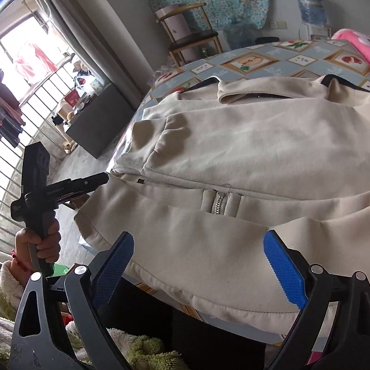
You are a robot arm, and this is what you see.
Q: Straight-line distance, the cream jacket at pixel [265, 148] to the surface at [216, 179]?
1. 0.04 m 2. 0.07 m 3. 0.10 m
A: 2.
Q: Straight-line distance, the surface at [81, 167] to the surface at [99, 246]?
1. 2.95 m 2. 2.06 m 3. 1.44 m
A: 3.
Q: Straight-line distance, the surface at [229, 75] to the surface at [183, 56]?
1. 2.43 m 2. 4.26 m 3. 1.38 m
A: 3.
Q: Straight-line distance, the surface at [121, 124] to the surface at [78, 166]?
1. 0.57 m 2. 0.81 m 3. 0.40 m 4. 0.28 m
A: 1.
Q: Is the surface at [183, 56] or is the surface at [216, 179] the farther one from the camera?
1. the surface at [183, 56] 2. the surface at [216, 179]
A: 1.
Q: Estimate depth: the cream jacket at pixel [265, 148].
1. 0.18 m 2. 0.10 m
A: 1.
